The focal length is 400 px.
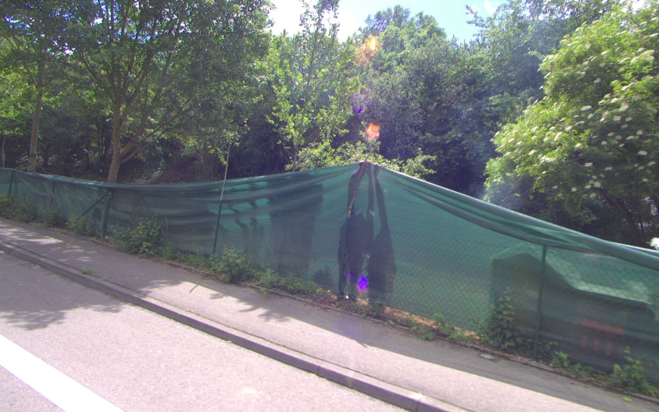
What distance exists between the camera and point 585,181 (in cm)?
780

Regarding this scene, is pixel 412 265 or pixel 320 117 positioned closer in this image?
pixel 412 265

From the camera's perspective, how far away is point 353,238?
5.98 metres

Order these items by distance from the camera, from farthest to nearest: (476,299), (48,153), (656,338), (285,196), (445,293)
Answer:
(48,153) → (285,196) → (445,293) → (476,299) → (656,338)

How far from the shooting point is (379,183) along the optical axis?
18.9 ft

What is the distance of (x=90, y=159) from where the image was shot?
1222 inches

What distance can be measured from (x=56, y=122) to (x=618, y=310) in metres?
30.6

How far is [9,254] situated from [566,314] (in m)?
9.28

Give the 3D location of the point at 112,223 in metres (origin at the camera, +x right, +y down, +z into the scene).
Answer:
(-5.08, 0.39, 9.65)

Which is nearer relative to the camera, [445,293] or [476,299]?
[476,299]

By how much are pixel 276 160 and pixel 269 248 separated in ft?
69.5

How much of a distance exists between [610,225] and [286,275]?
11325 mm

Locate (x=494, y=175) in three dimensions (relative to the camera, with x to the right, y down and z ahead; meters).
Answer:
(4.60, -0.83, 10.93)

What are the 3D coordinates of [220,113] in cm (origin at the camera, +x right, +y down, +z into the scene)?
(-253, -207, 952)

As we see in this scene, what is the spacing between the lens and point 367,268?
19.2 ft

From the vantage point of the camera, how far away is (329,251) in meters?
6.18

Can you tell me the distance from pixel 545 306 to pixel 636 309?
0.88m

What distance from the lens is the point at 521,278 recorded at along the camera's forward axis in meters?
4.73

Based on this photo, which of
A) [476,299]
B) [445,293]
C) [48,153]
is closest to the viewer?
[476,299]

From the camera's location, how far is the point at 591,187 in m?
7.45

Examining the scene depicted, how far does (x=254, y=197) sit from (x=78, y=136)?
82.5 feet

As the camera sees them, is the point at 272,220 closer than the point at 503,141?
Yes

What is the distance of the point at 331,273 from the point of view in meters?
6.24
